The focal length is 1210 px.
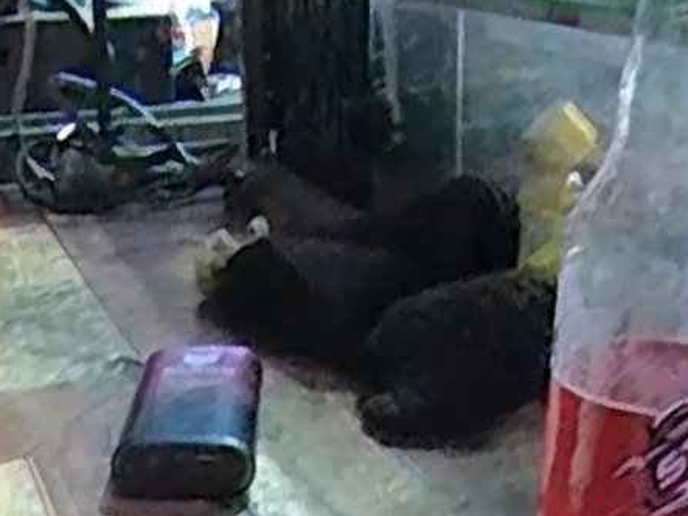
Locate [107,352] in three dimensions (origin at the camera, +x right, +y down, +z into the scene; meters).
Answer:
(-0.105, 0.042, 0.528)

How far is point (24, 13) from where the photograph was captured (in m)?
0.848

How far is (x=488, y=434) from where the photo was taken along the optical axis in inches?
17.60

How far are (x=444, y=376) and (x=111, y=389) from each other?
0.138m

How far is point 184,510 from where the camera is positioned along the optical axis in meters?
0.390

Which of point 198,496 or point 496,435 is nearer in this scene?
point 198,496

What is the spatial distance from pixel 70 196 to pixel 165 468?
41.2cm

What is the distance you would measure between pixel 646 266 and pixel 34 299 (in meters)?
0.344

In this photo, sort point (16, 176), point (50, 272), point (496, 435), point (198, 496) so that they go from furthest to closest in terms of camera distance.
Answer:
point (16, 176) > point (50, 272) > point (496, 435) > point (198, 496)

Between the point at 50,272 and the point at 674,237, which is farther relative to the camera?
the point at 50,272

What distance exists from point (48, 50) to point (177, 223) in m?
0.172

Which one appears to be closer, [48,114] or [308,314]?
[308,314]

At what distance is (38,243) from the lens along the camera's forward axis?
0.689 meters

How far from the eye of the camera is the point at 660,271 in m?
0.352

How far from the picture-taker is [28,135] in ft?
2.753

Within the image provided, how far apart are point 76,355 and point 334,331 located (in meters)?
0.114

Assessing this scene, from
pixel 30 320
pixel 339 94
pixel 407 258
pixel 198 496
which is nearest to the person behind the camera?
pixel 198 496

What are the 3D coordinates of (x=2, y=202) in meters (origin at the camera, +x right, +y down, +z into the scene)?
(-0.234, -0.038, 0.812)

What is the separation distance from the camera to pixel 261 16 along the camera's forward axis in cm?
84.1

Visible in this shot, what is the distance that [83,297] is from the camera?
59.5 cm

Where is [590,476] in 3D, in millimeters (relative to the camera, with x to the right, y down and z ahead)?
(65, 57, 322)

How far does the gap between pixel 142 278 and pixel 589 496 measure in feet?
1.180

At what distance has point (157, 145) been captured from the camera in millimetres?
867
